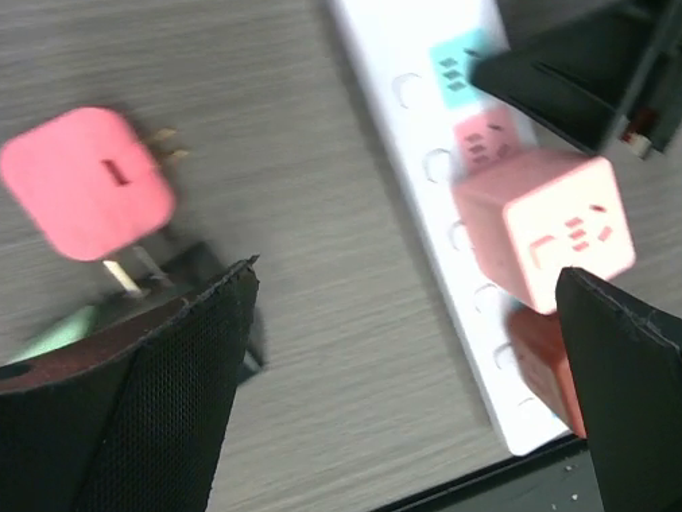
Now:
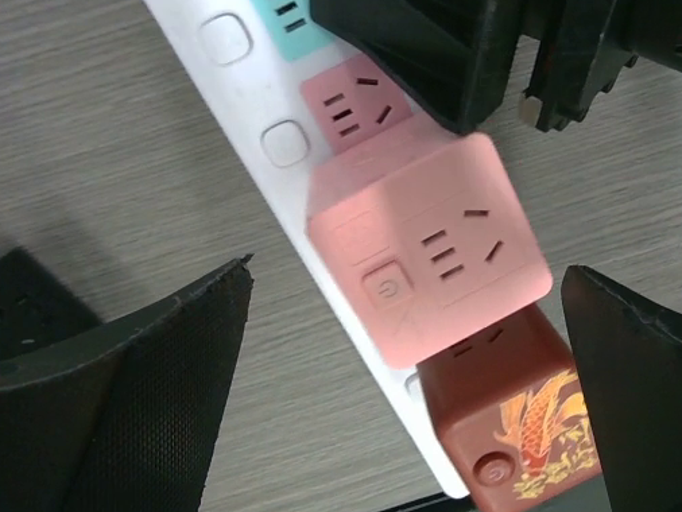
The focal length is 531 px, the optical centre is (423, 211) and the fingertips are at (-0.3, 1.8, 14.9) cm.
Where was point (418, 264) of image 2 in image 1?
[562, 240]
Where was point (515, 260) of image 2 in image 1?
[617, 241]
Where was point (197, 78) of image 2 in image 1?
[388, 114]
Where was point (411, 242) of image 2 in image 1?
[559, 225]
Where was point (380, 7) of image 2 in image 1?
[535, 79]
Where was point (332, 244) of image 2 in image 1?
[515, 224]
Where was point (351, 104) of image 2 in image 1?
[482, 141]
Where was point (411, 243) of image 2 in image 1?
[560, 225]
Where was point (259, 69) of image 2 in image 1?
[429, 112]
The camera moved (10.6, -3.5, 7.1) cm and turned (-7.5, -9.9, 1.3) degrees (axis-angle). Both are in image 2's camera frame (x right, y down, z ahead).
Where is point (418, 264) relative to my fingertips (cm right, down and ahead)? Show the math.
Same point in image 1: (562, 240)
Lens distortion: small
Without the rotation = (562, 240) rotated by (7.5, 9.9, -1.3) degrees = (666, 165)
Disparity in x = 666 - 418 = 248 px
Pixels from centre = 666 - 423 = 243 px
Depth = (focal length × move right - pixels from centre × move ahead) / disparity = (531 × 10.6 - 243 × 7.1) / 248 = (5628.6 - 1725.3) / 248 = 3903.3 / 248 = 15.7 cm
Right of the camera = (x - centre x) × depth / focal length = (418 - 423) × 15.7 / 531 = -0.1 cm
Down from the camera = (y - centre y) × depth / focal length = (264 - 211) × 15.7 / 531 = 1.6 cm
From the fingertips = (right, down, depth) - fingertips = (-0.1, 1.6, 15.7) - (-0.3, 1.8, 14.9) = (0.2, -0.2, 0.8) cm
Would closing now pinch that exact spot? maybe
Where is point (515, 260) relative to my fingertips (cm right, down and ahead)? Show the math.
Same point in image 1: (617, 241)
Lens distortion: small
Without the rotation = (617, 241) rotated by (7.5, 9.9, -1.3) degrees = (730, 165)
Disparity in x = 730 - 515 = 215 px
Pixels from centre = 730 - 423 = 307 px
Depth = (focal length × move right - pixels from centre × move ahead) / disparity = (531 × 10.6 - 307 × 7.1) / 215 = (5628.6 - 2179.7) / 215 = 3448.9 / 215 = 16.0 cm
Right of the camera = (x - centre x) × depth / focal length = (515 - 423) × 16.0 / 531 = 2.8 cm
Down from the camera = (y - centre y) × depth / focal length = (260 - 211) × 16.0 / 531 = 1.5 cm
From the fingertips = (right, down, depth) - fingertips = (2.8, 1.5, 16.0) - (-0.3, 1.8, 14.9) = (3.1, -0.3, 1.1) cm
Would closing now pinch that exact spot? maybe
